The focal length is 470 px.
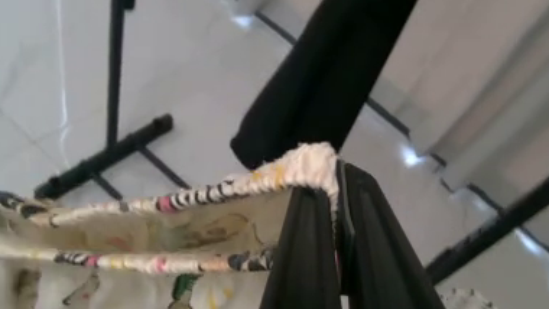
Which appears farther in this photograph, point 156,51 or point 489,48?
point 156,51

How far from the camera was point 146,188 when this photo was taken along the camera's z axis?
1182 millimetres

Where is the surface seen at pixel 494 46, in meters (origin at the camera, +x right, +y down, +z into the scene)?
(0.589, -0.287, 1.251)

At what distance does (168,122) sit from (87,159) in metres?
0.24

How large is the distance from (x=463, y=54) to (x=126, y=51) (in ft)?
3.20

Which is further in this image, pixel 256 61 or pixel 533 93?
pixel 256 61

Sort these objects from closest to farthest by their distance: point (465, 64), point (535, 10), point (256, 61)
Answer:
point (535, 10), point (465, 64), point (256, 61)

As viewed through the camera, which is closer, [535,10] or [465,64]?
[535,10]

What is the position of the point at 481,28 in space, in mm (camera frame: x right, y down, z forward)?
(551, -335, 1250)

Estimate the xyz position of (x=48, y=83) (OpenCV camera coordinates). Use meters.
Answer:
(-0.599, -0.188, 1.283)

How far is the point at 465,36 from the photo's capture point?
1.29 m

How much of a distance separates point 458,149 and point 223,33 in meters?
0.85

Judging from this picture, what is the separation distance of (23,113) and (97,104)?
177 millimetres

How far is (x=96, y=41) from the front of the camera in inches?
56.03

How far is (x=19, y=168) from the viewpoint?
1.11 m

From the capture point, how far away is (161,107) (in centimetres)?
134.8

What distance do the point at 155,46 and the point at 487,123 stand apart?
3.334 ft

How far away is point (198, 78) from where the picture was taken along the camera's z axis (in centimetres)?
145.9

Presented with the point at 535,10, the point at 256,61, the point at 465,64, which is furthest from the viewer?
the point at 256,61

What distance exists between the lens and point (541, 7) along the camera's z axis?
112.2 cm

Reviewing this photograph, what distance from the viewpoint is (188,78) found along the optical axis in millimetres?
1447

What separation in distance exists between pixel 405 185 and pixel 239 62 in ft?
2.17

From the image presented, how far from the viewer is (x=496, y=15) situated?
120.5 centimetres
